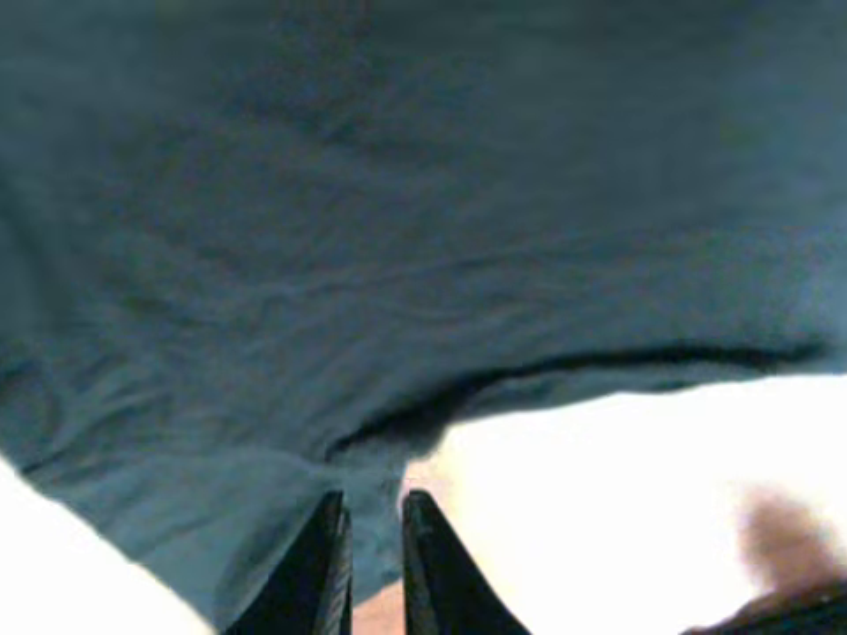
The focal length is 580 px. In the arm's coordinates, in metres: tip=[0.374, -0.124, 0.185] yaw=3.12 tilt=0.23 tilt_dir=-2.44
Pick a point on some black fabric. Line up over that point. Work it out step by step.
Black fabric: at (304, 230)
Where the gripper would land: (311, 267)
Gap right in the picture ≈ -0.002 m
Gap up in the picture ≈ 0.019 m
Picture right, in the arm's axes = (cos(yaw), sin(yaw)) = (cos(3.12), sin(3.12)) = (-1.000, 0.022)
Picture up, in the arm's axes = (-sin(yaw), cos(yaw)) = (-0.022, -1.000)
Move = gap right × picture right + gap up × picture up = -0.002 × (-1.000, 0.022) + 0.019 × (-0.022, -1.000) = (0.002, -0.019) m
New position = tip + move = (0.374, -0.124) + (0.002, -0.019) = (0.376, -0.143) m
Length of the move = √(0.002² + (-0.019)²) = 0.019 m
Lined up already (within 0.02 m)? 0.019 < 0.02, so yes
